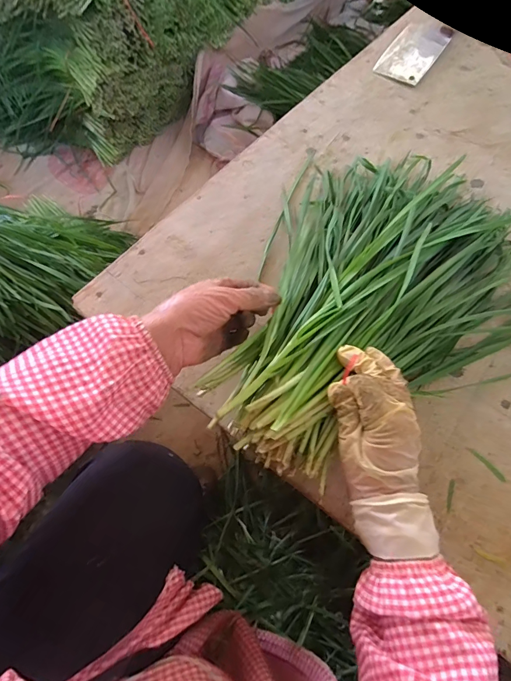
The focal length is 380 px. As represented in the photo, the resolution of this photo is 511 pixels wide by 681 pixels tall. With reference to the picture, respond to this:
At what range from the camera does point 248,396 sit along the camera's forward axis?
0.343 meters

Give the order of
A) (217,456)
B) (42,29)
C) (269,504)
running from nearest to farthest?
(269,504)
(217,456)
(42,29)

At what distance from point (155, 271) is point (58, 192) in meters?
0.747

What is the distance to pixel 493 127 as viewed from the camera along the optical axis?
626 mm

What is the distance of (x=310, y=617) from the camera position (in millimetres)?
570

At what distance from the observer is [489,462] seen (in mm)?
408

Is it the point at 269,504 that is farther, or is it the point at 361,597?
the point at 269,504

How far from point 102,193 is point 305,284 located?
861 mm

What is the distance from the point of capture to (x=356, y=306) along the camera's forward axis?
14.83 inches

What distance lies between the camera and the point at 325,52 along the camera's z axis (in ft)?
3.840

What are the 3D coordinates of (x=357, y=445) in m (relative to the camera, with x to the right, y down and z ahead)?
(0.083, 0.085, 0.308)

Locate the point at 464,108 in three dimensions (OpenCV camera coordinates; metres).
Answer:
(0.353, -0.392, 0.642)

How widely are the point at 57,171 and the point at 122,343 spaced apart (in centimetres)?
103.1

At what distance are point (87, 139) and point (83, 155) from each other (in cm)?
4.7

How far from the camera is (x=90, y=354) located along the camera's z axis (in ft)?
0.924

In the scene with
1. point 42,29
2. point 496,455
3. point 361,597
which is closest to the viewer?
point 361,597

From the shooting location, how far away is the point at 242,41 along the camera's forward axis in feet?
3.561

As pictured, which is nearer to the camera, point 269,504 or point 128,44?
point 269,504

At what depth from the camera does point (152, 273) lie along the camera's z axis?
490 millimetres

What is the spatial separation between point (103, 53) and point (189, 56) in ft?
0.879

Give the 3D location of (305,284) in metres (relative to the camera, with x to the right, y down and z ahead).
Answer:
(0.055, -0.061, 0.414)

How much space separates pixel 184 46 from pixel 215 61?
0.400 ft

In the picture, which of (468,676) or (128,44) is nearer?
(468,676)
